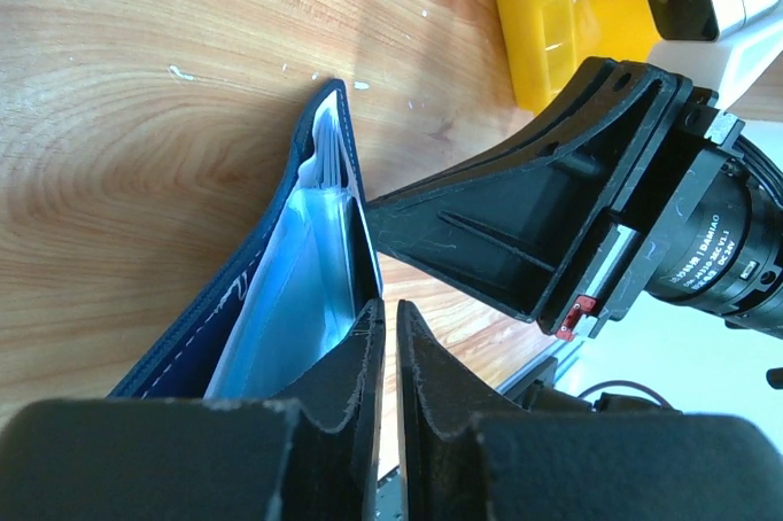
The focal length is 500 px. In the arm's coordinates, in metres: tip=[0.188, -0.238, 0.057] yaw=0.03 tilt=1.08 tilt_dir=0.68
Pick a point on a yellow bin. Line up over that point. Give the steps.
Yellow bin: at (563, 7)
Spot straight below the gripper: (321, 287)
Error right in the image ≈ 0.153 m
Error up in the image ≈ 0.101 m
Image right, in the arm's axes = (cos(yaw), sin(yaw)) = (cos(0.03), sin(0.03)) = (1.000, 0.030)
Image up, in the arm's axes = (-sin(yaw), cos(yaw)) = (-0.030, 1.000)
Move = error right × image right + error up × image up = 0.153 × (1.000, 0.030) + 0.101 × (-0.030, 1.000) = (0.150, 0.106) m
New position = tip + move = (0.188, -0.238) + (0.150, 0.106) = (0.338, -0.132) m
Distance to move = √(0.150² + 0.106²) = 0.184 m
Lined up already (within 0.02 m)? 0.184 ≥ 0.02, so no
